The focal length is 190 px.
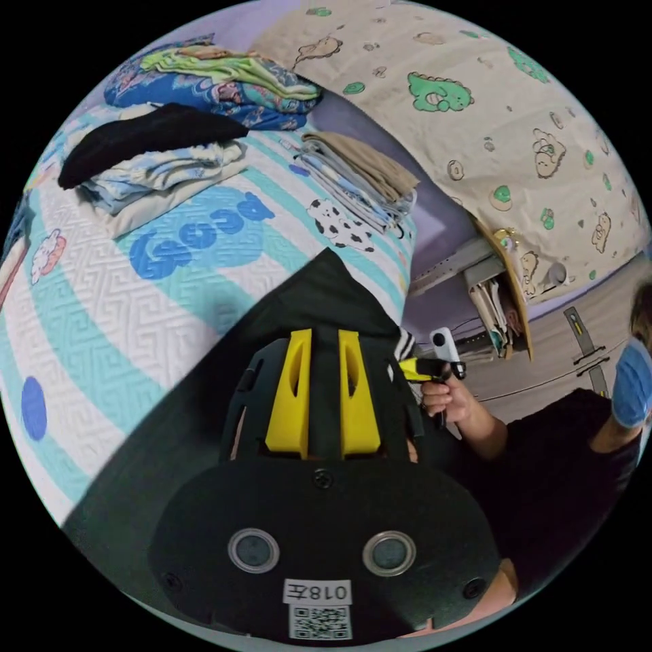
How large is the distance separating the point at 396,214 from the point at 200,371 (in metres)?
0.709

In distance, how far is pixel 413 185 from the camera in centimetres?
52.0

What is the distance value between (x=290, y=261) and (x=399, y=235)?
59.3 centimetres

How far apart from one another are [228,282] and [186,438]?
199mm

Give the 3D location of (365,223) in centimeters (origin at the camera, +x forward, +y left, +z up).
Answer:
(57.6, -12.4, 36.3)

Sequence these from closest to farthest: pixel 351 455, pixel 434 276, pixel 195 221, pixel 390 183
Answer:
pixel 351 455, pixel 195 221, pixel 390 183, pixel 434 276

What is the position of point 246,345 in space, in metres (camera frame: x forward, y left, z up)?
(0.221, 0.100, -0.016)

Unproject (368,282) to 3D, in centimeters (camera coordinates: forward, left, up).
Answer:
(44.1, -9.6, 11.7)

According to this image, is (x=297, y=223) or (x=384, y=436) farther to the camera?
(x=297, y=223)

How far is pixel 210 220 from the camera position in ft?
0.804

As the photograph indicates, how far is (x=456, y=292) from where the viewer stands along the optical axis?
3.582 feet

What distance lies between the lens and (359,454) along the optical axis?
0.061 meters

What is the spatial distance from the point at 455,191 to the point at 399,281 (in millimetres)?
617

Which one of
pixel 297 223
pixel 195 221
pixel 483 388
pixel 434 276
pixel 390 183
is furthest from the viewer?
pixel 483 388

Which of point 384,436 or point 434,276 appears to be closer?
point 384,436

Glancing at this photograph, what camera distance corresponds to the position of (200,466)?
14.2 cm

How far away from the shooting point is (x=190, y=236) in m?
0.217

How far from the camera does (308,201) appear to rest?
1.417ft

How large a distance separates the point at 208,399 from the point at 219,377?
0.090ft

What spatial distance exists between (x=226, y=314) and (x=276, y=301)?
0.074 meters

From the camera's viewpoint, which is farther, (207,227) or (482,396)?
(482,396)

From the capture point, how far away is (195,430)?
0.155m

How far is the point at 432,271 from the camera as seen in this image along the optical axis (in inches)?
33.15
